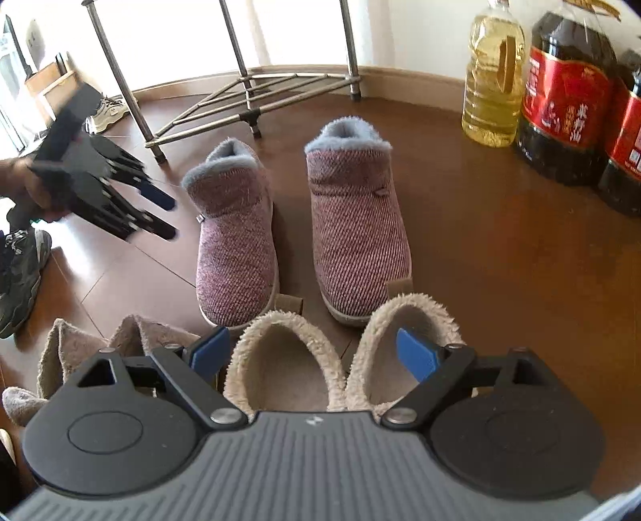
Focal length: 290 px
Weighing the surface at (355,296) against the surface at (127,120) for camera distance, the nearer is the surface at (355,296).
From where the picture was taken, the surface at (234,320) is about twenty-five centimetres away.
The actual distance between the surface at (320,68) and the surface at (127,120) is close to eighty-four centimetres.
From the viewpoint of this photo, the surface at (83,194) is nineteen centimetres away.
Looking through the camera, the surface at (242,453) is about five centimetres away.
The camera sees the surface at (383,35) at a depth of forty-four centimetres.
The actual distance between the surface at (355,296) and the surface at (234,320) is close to ten centimetres.
